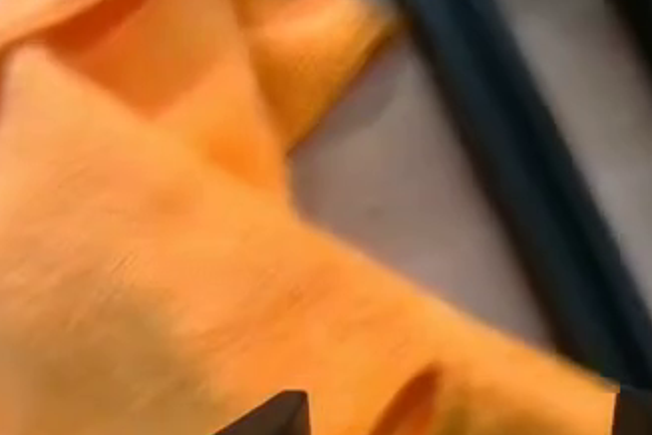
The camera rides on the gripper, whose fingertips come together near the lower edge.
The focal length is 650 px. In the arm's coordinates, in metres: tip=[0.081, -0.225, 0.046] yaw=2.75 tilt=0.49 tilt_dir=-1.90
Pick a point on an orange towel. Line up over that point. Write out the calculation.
Orange towel: at (138, 288)
Where the gripper would land: (466, 413)
Offset right in the picture ≈ -0.069 m
Offset up in the picture ≈ 0.025 m
Picture right, in the arm's axes = (cos(yaw), sin(yaw)) = (cos(2.75), sin(2.75)) = (-0.924, 0.382)
Picture up, in the arm's axes = (-sin(yaw), cos(yaw)) = (-0.382, -0.924)
Move = offset right × picture right + offset up × picture up = -0.069 × (-0.924, 0.382) + 0.025 × (-0.382, -0.924) = (0.054, -0.049) m
New position = tip + move = (0.081, -0.225) + (0.054, -0.049) = (0.135, -0.274) m
Length of the move = √(0.054² + (-0.049)²) = 0.073 m
Already lined up (within 0.02 m)? 0.073 ≥ 0.02, so no
